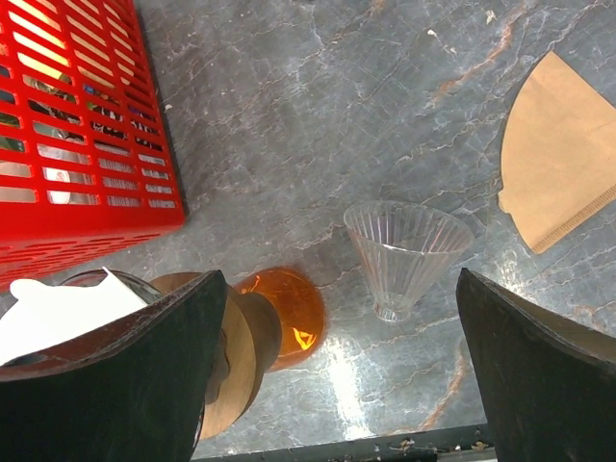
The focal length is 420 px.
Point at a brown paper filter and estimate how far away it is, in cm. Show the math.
Position in the image: (570, 149)
Endpoints: (510, 214), (610, 103)
Size in the image = sqrt((610 - 510)^2 + (214 - 103)^2) = 149 px
True size ≈ 11.0 cm
Depth = focal length * true size / size in the image = 420 * 11.0 / 149 = 31.0 cm
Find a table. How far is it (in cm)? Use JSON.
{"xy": [324, 115], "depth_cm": 37.4}
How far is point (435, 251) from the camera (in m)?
0.334
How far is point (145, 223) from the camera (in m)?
0.343
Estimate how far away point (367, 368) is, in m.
0.359
